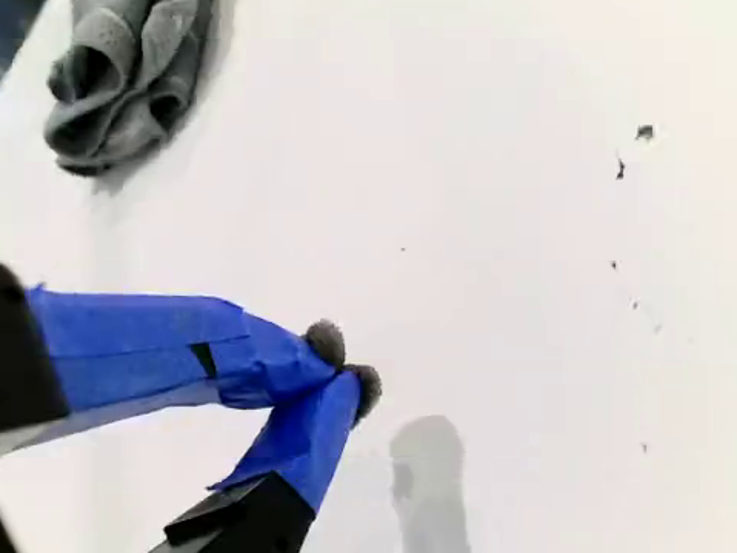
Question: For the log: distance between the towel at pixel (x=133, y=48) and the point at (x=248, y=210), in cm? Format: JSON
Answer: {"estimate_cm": 12.6}

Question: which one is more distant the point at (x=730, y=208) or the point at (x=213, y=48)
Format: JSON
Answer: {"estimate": "point at (x=213, y=48)"}

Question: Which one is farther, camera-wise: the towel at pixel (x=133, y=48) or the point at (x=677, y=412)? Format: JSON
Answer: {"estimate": "towel at pixel (x=133, y=48)"}

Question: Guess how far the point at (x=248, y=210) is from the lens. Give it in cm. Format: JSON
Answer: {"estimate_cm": 26.4}

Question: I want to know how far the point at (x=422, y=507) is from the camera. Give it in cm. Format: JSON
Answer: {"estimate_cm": 15.4}

